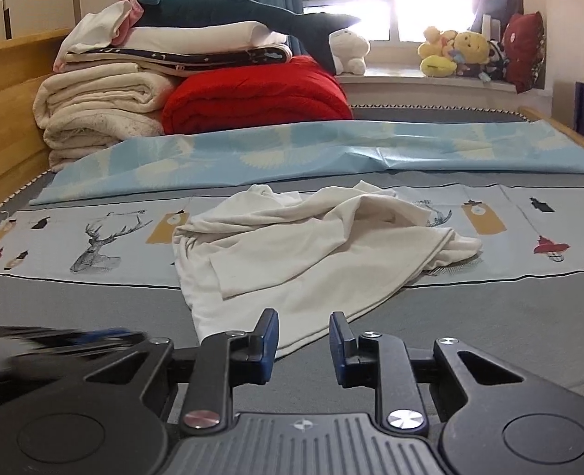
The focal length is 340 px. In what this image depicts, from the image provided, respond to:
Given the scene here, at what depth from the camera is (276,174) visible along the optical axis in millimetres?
796

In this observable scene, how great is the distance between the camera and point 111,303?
47.0 cm

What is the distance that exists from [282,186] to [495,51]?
1260 millimetres

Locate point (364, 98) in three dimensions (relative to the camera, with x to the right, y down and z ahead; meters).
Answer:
(0.302, -0.583, 1.347)

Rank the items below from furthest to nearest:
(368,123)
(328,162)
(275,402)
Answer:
(368,123) → (328,162) → (275,402)

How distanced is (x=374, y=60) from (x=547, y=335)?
1.860 metres

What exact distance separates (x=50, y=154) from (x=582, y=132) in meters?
2.104

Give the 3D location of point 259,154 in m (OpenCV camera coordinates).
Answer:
(-0.085, -0.214, 0.877)

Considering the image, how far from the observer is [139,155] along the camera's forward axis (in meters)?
0.936

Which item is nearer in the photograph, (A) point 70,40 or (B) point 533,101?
(A) point 70,40

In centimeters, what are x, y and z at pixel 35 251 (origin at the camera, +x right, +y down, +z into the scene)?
(-58.9, 3.3, 63.2)

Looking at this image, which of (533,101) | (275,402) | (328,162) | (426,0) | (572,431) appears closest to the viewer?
(572,431)

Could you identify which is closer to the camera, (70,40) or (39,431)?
(39,431)

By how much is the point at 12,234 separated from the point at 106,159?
383 mm

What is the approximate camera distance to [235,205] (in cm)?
62.3

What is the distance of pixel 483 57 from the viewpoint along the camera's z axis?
1.208 m

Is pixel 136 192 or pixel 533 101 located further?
pixel 533 101

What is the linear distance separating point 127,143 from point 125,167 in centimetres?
7.6

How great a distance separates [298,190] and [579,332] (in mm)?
593

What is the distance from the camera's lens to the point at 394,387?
6.8 cm

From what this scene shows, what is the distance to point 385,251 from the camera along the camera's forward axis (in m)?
0.464

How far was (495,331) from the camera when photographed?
352 millimetres

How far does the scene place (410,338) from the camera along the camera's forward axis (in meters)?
0.369
